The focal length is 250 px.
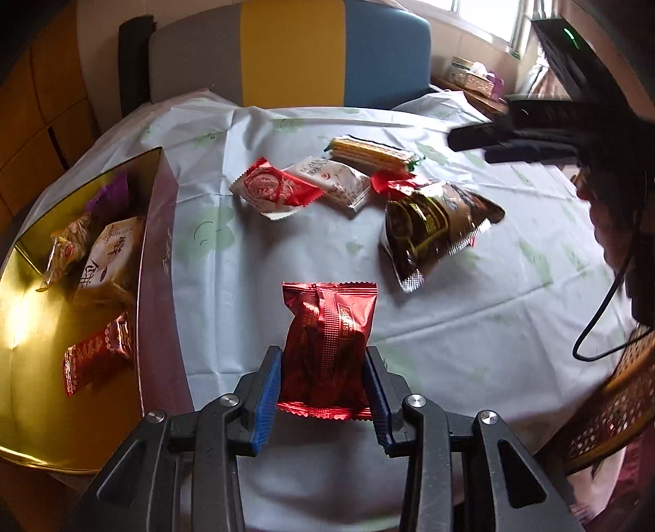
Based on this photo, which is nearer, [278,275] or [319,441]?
[319,441]

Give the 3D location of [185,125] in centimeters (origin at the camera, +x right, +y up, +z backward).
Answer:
(-24.5, 28.8, -33.5)

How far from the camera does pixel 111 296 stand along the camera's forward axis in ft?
0.420

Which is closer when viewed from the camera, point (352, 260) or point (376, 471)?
point (376, 471)

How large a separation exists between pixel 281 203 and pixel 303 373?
0.436ft

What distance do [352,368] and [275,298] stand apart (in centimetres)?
7.2

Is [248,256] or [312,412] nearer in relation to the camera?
[312,412]

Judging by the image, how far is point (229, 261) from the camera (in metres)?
0.178

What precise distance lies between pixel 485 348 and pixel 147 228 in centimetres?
23.2

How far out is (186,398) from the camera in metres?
0.113

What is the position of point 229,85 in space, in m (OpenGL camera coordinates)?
(-0.329, 0.714, -0.643)

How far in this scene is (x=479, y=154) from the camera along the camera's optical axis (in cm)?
34.3

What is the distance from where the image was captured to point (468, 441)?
61 mm

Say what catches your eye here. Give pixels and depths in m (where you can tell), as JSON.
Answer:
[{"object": "open gold-lined box", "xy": [157, 262], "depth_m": 0.131}, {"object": "black cable", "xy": [597, 314]}, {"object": "dark red foil snack packet", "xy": [328, 339], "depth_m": 0.113}]

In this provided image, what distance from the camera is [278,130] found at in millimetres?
298

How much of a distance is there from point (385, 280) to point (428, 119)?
44.5 cm

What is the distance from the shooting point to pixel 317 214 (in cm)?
20.4

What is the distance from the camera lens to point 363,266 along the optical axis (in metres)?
0.176
